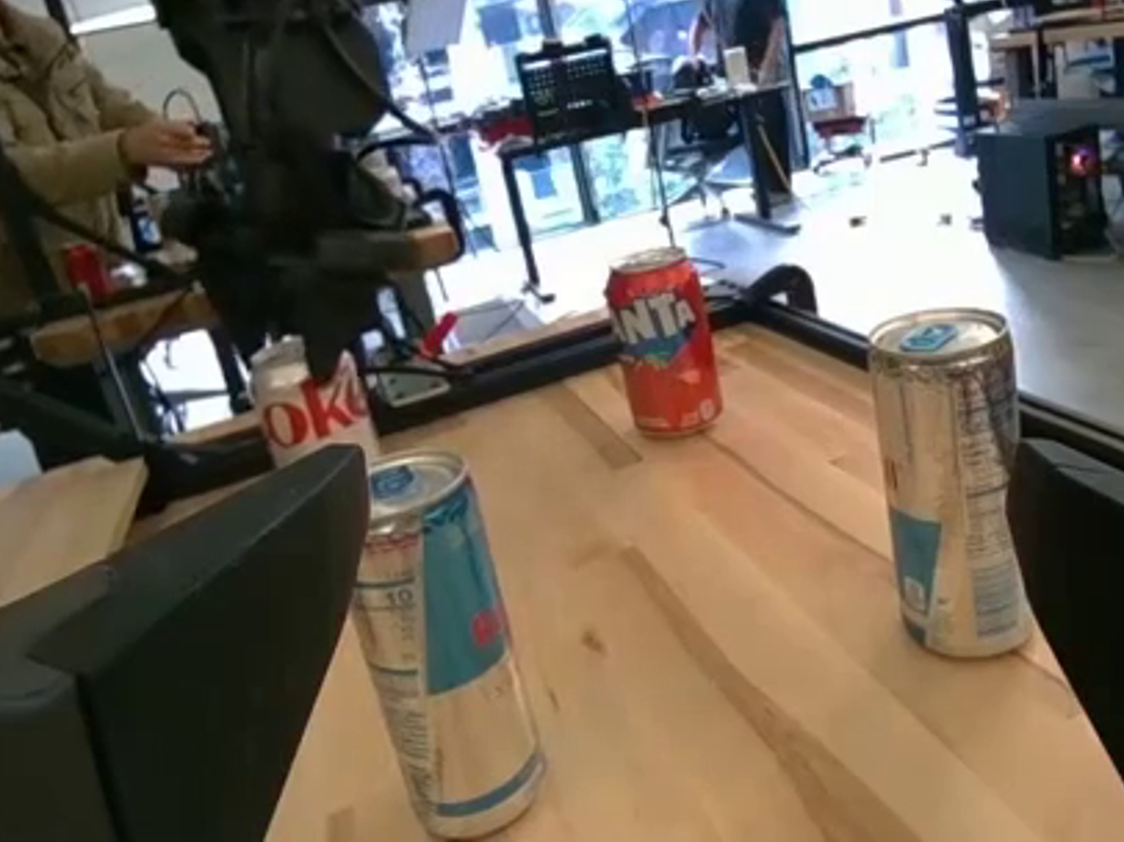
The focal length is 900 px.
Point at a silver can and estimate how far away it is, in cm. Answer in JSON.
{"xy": [939, 353], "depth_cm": 32.5}
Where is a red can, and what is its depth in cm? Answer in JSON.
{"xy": [657, 303], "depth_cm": 59.7}
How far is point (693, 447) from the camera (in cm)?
60.7
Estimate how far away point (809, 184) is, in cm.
469.9
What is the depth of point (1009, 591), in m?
0.352
